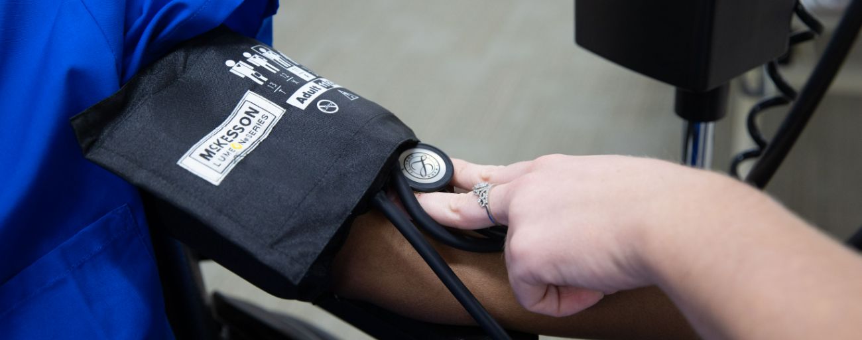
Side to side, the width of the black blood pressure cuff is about 148 millimetres.
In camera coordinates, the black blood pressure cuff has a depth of 533 millimetres.
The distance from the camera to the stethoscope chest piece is 583 millimetres.
